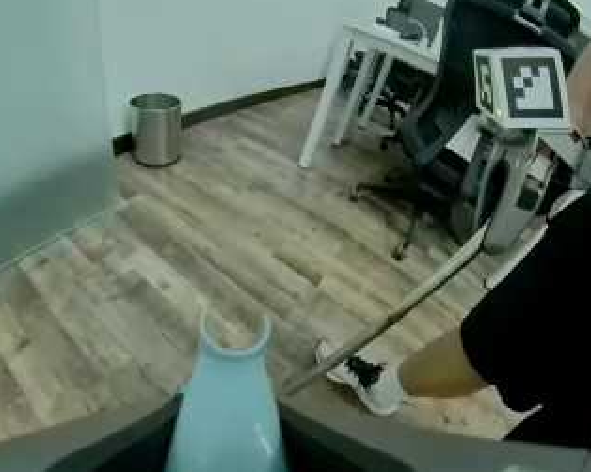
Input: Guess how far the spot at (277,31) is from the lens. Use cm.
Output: 179
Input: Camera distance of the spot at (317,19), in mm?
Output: 2118
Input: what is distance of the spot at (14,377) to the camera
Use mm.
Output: 445
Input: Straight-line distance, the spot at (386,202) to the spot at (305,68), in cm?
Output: 158
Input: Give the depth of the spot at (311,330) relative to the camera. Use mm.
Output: 876
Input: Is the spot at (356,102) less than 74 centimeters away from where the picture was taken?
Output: No.
